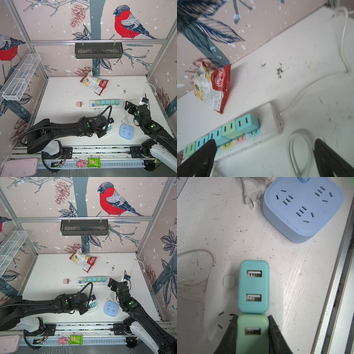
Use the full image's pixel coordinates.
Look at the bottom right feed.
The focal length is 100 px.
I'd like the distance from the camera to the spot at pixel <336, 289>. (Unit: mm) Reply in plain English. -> The spot at pixel <336, 289> sits 171 mm from the camera.
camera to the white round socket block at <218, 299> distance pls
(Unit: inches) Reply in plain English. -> Measured from the camera, the white round socket block at <218, 299> is 4.7 in away.
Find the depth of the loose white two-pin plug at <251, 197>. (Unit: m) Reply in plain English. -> From the viewpoint of this photo, the loose white two-pin plug at <251, 197> is 0.165 m away.
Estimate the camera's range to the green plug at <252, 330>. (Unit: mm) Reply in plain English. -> The green plug at <252, 330> appears at a camera distance of 78 mm.
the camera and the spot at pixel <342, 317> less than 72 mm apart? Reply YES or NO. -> NO
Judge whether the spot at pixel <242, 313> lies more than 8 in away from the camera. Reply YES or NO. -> NO
